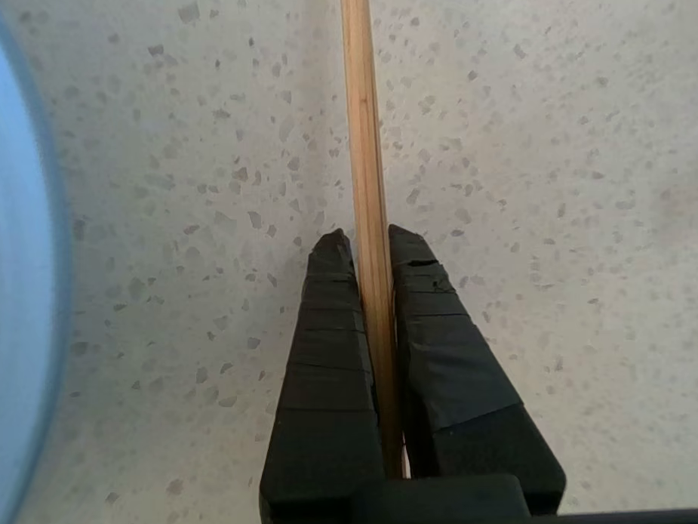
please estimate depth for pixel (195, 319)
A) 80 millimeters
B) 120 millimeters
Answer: B)
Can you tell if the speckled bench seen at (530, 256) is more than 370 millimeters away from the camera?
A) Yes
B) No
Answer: B)
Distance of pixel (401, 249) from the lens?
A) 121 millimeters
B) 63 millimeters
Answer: A)
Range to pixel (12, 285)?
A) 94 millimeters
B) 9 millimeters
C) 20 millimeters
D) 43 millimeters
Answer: A)
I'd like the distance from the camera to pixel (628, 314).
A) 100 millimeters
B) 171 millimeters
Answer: B)
